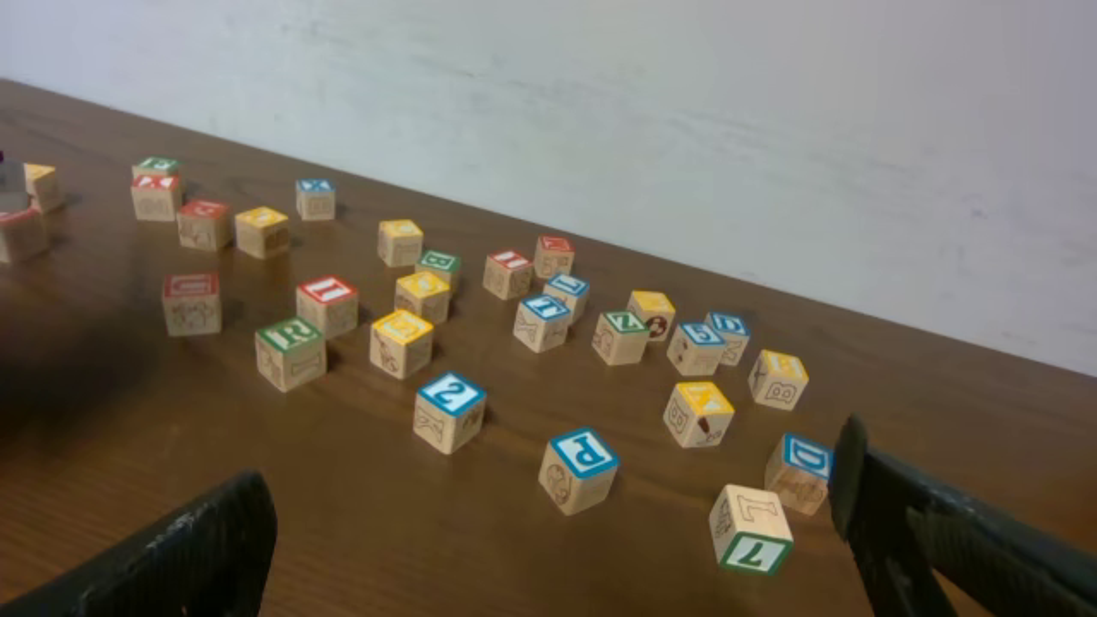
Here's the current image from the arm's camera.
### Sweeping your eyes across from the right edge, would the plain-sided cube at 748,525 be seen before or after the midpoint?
before

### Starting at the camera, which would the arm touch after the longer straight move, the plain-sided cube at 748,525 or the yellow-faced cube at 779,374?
the yellow-faced cube

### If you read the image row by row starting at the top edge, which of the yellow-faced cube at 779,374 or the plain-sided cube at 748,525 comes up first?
the yellow-faced cube

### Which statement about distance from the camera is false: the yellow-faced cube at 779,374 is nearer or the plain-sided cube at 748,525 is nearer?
the yellow-faced cube is nearer

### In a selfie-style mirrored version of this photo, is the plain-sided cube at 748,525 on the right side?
no

